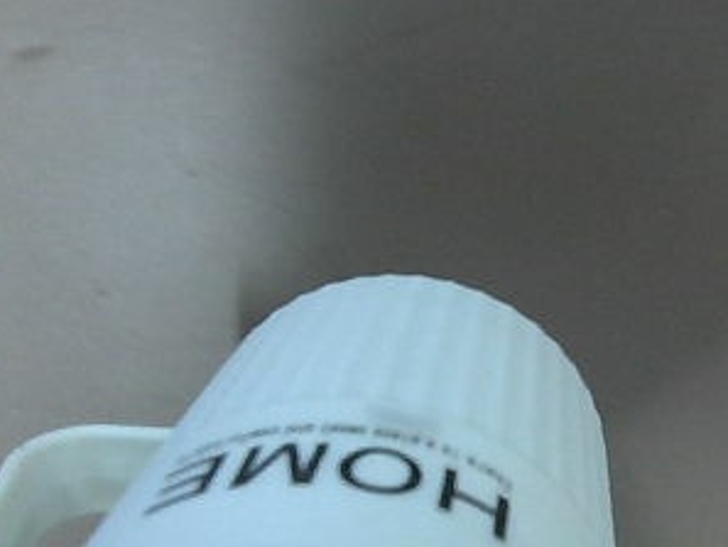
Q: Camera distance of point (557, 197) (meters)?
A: about 0.252 m
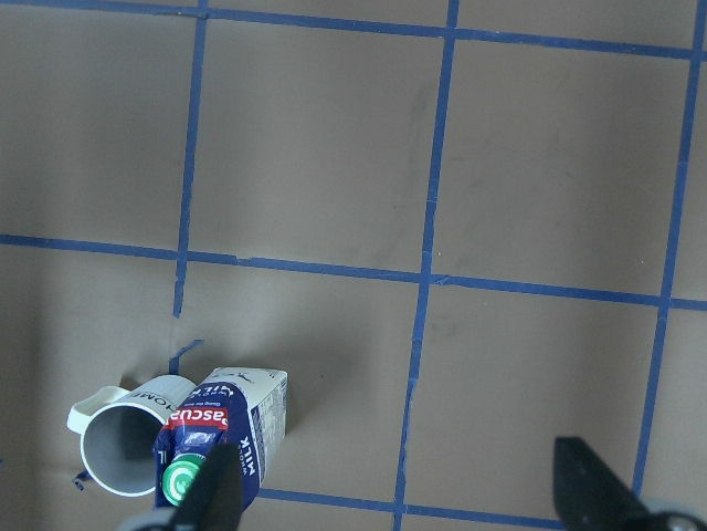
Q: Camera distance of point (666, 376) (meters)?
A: about 0.510 m
